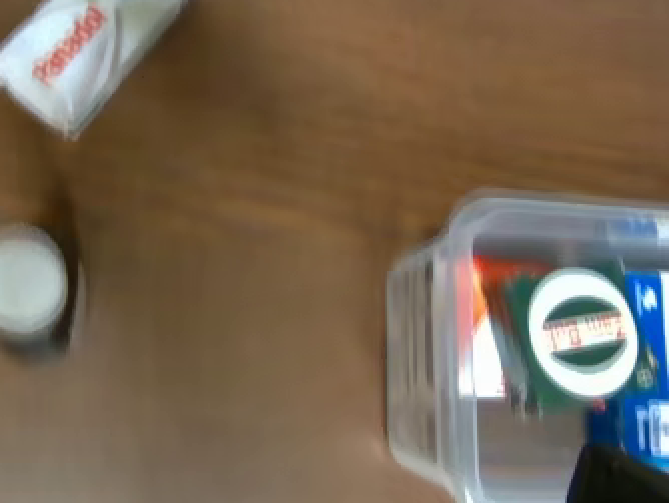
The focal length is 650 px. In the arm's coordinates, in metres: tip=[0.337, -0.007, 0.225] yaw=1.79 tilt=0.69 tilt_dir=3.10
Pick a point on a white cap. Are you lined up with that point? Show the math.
White cap: pixel (21, 267)
Where the gripper would land if lowered straight down: (143, 409)
Error right in the image ≈ -0.049 m
Error up in the image ≈ 0.051 m
Image right, in the arm's axes = (cos(yaw), sin(yaw)) = (cos(1.79), sin(1.79)) = (-0.217, 0.976)
Image up, in the arm's axes = (-sin(yaw), cos(yaw)) = (-0.976, -0.217)
Move = error right * image right + error up * image up = -0.049 * (-0.217, 0.976) + 0.051 * (-0.976, -0.217) = (-0.039, -0.059) m
New position = tip + move = (0.337, -0.007) + (-0.039, -0.059) = (0.298, -0.066) m
Distance to move = sqrt((-0.039)^2 + (-0.059)^2) = 0.071 m
Lined up (within 0.02 m)? 0.071 >= 0.02, so no
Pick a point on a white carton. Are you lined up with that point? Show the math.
White carton: pixel (65, 59)
Where the gripper would land if lowered straight down: (143, 409)
Error right in the image ≈ -0.046 m
Error up in the image ≈ 0.169 m
Image right, in the arm's axes = (cos(yaw), sin(yaw)) = (cos(1.79), sin(1.79)) = (-0.217, 0.976)
Image up, in the arm's axes = (-sin(yaw), cos(yaw)) = (-0.976, -0.217)
Move = error right * image right + error up * image up = -0.046 * (-0.217, 0.976) + 0.169 * (-0.976, -0.217) = (-0.155, -0.082) m
New position = tip + move = (0.337, -0.007) + (-0.155, -0.082) = (0.182, -0.089) m
Distance to move = sqrt((-0.155)^2 + (-0.082)^2) = 0.175 m
Lined up (within 0.02 m)? 0.175 >= 0.02, so no
